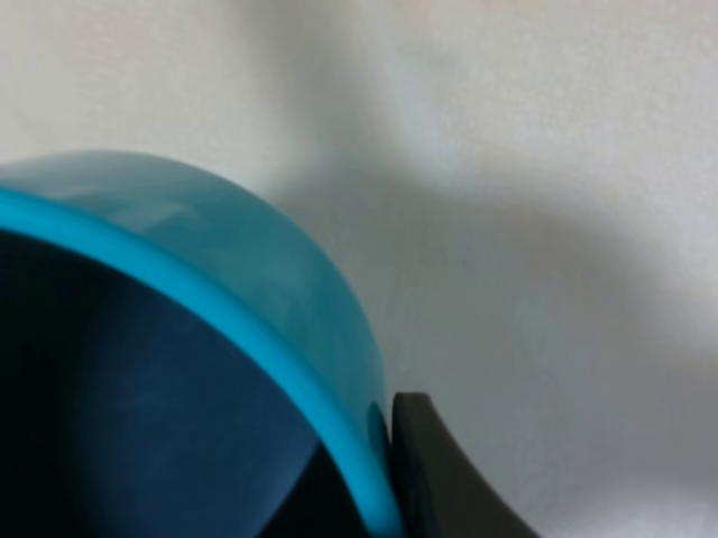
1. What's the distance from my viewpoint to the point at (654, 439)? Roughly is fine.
~196 mm
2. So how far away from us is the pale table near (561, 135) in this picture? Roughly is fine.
~177 mm
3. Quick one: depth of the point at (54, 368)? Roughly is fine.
~160 mm
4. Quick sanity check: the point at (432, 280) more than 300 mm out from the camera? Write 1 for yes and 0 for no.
0
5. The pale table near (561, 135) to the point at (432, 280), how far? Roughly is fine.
~51 mm
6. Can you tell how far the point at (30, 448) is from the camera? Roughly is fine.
~159 mm
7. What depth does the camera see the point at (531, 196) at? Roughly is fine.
~182 mm
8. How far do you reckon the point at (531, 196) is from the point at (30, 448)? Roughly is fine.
~137 mm
